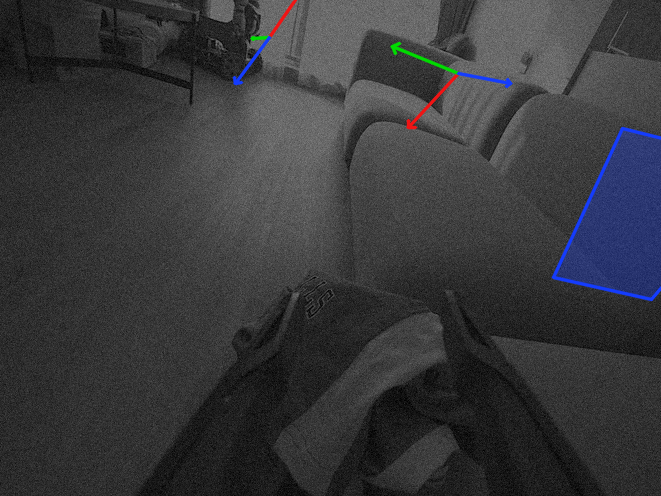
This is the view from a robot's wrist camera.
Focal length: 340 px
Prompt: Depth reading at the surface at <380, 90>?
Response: The camera is 2.05 m from the surface at <380, 90>.

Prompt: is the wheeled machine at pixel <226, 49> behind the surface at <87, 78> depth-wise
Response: yes

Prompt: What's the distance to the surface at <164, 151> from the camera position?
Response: I'd say 1.55 m.

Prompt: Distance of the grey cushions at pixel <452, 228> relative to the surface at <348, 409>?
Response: roughly 0.59 m

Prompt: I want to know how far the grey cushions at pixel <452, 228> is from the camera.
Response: 0.71 m, roughly.

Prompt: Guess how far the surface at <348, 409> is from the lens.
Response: 0.19 m, roughly.

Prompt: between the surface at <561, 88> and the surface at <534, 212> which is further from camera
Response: the surface at <561, 88>

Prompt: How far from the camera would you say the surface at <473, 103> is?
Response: That's 1.82 m.

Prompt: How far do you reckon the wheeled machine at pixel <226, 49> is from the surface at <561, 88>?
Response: About 2.61 m, straight-line.

